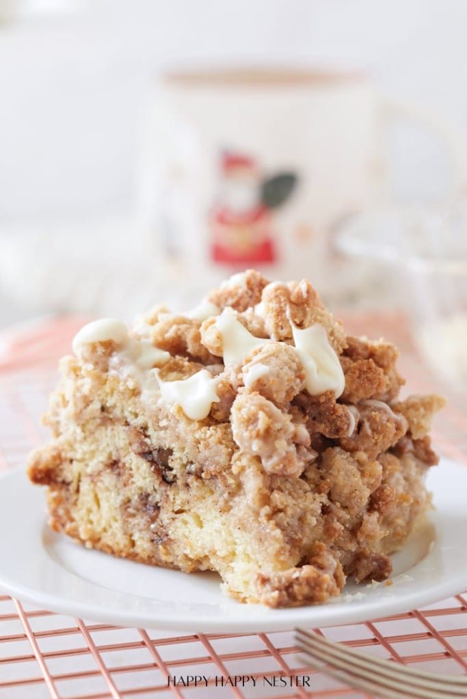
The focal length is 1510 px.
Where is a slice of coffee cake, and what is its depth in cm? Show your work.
Position in the image: (238, 444)
Edges: (48, 418), (427, 469)
Size in the image = √((427 - 48)² + (469 - 418)²) = 382 px
Physical size ≈ 9.5 cm
Distance = focal length · physical size / size in the image = 1510 · 9.5 / 382 = 37.6 cm
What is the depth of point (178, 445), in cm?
37.6
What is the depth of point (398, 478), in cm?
38.4
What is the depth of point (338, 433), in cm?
37.0
